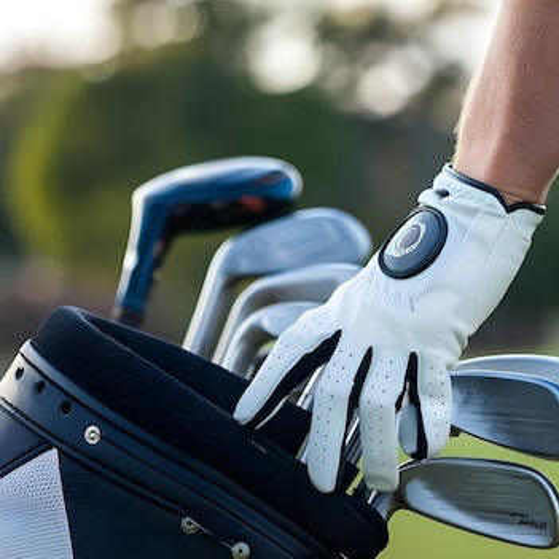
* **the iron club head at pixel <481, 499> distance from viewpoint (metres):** 1.068
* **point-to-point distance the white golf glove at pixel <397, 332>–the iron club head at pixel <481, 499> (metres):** 0.101
